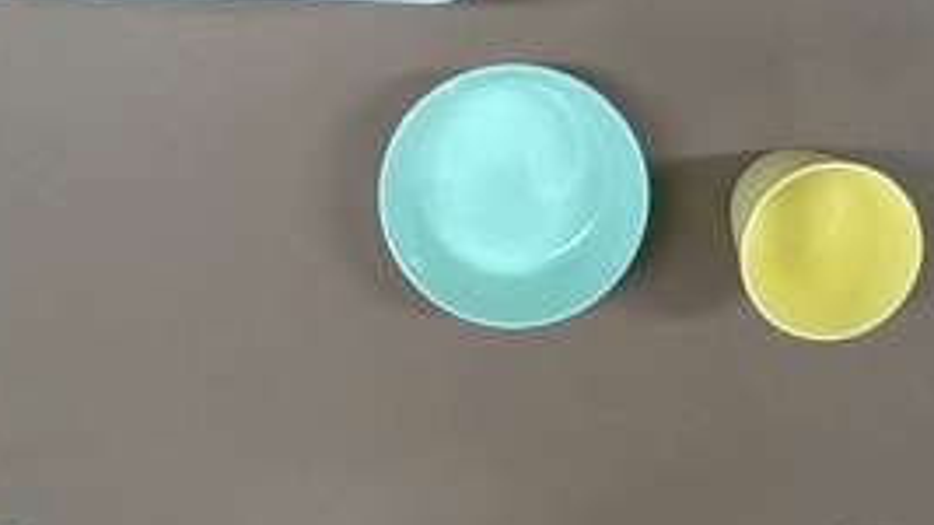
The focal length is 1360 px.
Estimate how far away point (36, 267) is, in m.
0.64
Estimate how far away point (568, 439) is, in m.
0.66
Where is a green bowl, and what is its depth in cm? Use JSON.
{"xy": [508, 173], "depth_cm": 64.1}
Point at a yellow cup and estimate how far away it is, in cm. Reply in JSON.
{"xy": [830, 236], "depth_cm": 59.6}
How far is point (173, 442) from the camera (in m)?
0.66
